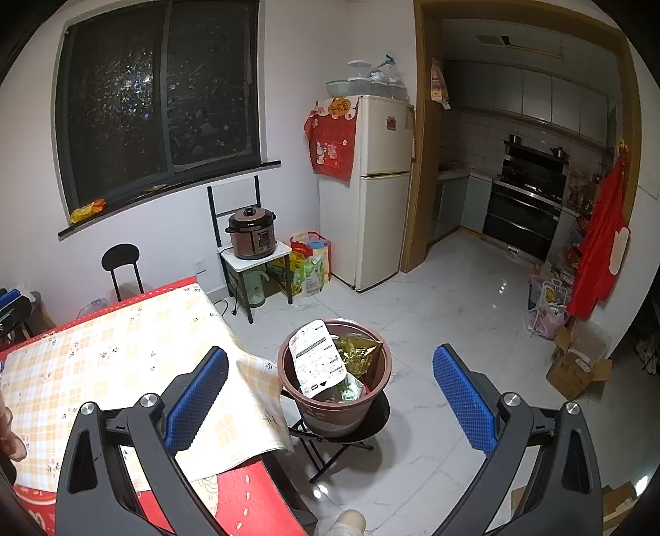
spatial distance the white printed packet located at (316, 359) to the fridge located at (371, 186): 1.224m
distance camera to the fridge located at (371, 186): 1.473m
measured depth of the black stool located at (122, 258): 0.981m
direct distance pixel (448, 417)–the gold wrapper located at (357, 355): 0.903m
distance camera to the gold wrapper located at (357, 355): 0.558m
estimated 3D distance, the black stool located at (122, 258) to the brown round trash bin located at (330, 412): 1.226m
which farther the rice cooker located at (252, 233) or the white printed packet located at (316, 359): The rice cooker
